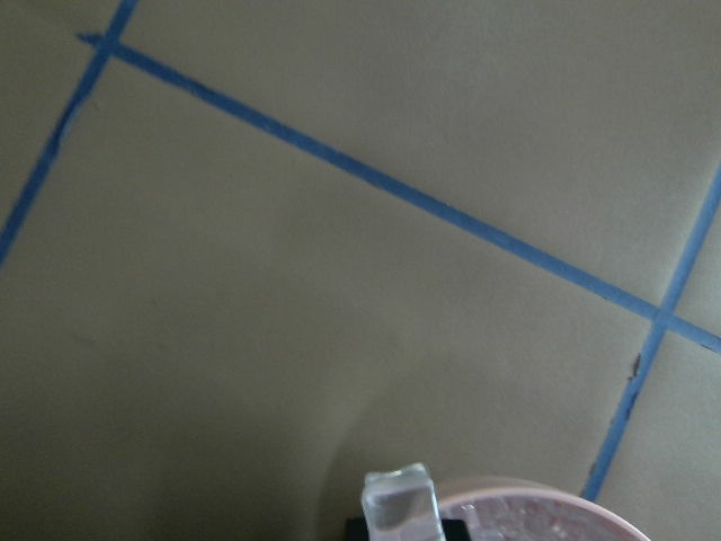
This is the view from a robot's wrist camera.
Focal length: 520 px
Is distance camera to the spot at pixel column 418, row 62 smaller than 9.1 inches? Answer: No.
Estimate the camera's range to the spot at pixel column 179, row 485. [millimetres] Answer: 327 millimetres.
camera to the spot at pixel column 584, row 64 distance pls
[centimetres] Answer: 35.2 centimetres.
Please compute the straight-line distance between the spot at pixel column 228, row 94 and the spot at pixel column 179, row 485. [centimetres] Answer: 25.1 centimetres.
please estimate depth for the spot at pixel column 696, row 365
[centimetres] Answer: 35.0 centimetres.
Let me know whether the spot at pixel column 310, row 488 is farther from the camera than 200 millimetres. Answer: Yes.
